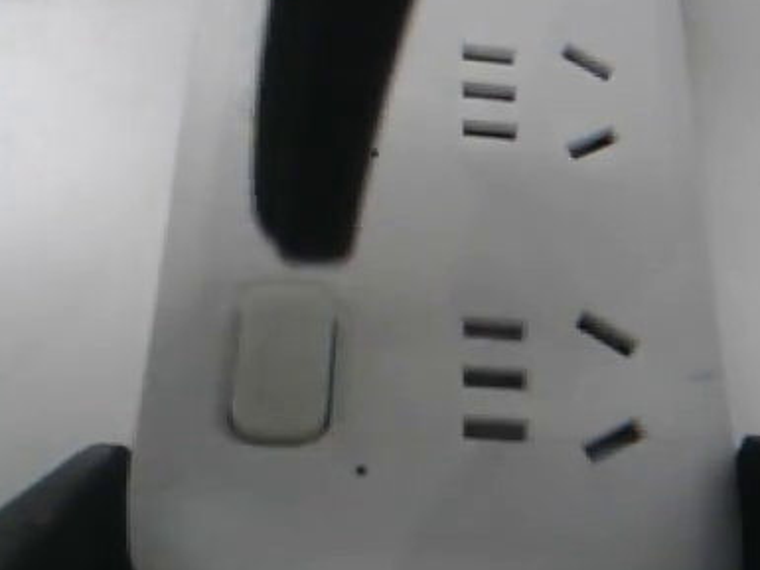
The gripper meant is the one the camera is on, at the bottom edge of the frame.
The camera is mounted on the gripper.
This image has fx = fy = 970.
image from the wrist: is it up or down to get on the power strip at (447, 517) Up.
